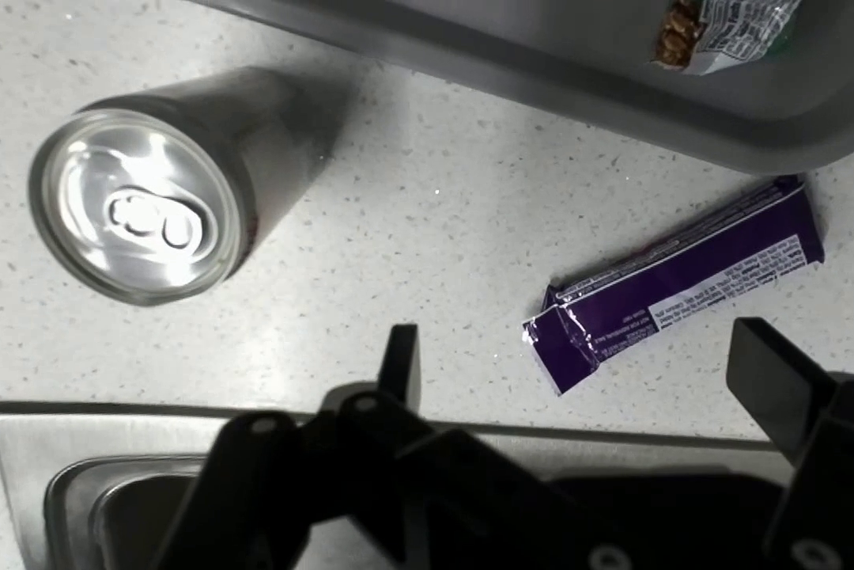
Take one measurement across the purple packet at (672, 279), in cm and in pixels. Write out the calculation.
True size ~ 13.6 cm
Endpoints: (534, 350), (811, 209)
Size in the image = sqrt((811 - 534)**2 + (350 - 209)**2) = 311 px
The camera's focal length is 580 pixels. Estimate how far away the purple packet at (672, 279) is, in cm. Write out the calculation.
Depth = focal length * true size / size in the image = 580 * 13.6 / 311 = 25.4 cm
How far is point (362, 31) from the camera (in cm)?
21.2
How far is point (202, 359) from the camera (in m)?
0.290
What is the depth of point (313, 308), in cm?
28.0
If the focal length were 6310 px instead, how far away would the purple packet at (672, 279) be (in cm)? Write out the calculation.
Depth = focal length * true size / size in the image = 6310 * 13.6 / 311 = 275.9 cm
